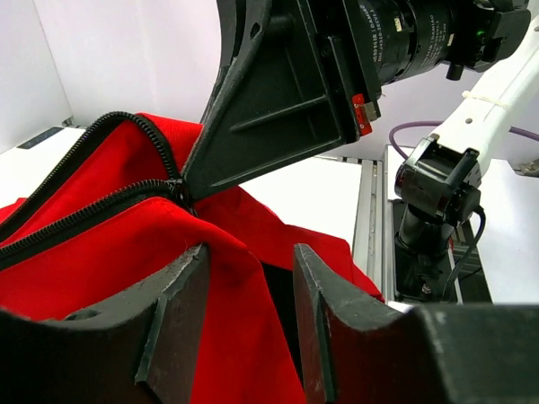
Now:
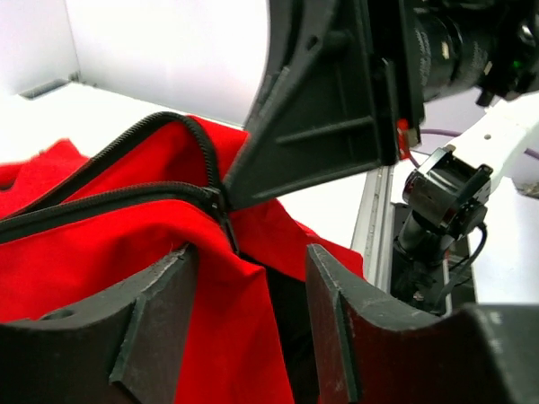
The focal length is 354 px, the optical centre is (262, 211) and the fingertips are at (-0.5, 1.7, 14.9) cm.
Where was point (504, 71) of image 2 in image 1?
[468, 41]
